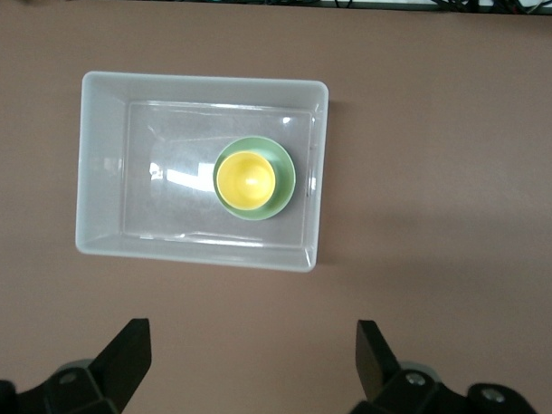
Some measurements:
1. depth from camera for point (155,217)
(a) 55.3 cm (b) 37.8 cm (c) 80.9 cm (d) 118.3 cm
(a)
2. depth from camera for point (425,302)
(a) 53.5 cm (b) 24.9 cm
(a)
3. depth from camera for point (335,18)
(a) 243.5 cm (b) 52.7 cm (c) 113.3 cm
(b)
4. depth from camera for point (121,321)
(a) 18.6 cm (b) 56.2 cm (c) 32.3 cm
(b)
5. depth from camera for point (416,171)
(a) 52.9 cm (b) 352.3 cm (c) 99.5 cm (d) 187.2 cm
(a)
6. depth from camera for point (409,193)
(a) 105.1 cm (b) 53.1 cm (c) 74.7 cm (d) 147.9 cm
(b)
